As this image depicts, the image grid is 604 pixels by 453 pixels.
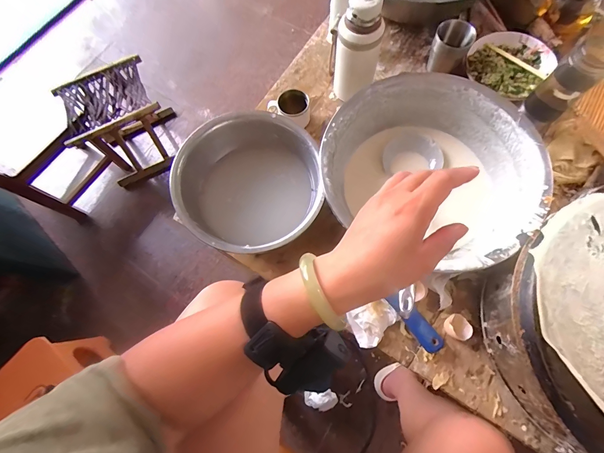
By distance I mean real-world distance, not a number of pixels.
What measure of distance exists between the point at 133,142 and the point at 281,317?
1.43m

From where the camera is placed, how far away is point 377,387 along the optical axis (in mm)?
889

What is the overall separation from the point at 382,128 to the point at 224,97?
1.12 meters

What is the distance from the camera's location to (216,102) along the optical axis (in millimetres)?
1460

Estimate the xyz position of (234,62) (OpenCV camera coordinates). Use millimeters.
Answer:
(-338, -826, 1503)

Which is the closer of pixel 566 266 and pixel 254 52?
pixel 566 266

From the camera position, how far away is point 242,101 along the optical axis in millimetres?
1471

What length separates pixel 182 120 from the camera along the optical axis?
1458 mm

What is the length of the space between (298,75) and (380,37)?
23.5 cm

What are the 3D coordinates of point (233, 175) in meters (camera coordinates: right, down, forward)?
(-0.133, -0.100, 0.578)

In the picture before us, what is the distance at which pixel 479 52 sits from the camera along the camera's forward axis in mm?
668

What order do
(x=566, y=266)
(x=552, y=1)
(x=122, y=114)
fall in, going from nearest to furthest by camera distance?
(x=566, y=266) → (x=552, y=1) → (x=122, y=114)

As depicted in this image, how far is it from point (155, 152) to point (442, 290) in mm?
1397

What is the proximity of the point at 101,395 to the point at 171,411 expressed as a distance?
0.06 meters

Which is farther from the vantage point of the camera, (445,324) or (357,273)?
(445,324)

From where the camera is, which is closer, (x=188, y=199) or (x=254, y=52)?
(x=188, y=199)

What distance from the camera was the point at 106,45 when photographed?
1565mm

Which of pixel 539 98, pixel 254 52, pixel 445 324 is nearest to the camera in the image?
pixel 445 324

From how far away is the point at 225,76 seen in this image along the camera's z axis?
149.7 centimetres

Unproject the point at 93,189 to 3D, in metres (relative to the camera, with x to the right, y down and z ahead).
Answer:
(-0.954, -0.171, 1.365)

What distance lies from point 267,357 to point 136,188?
137.1 centimetres

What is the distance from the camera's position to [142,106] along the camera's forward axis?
3.458ft

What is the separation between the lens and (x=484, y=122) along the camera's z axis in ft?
1.82
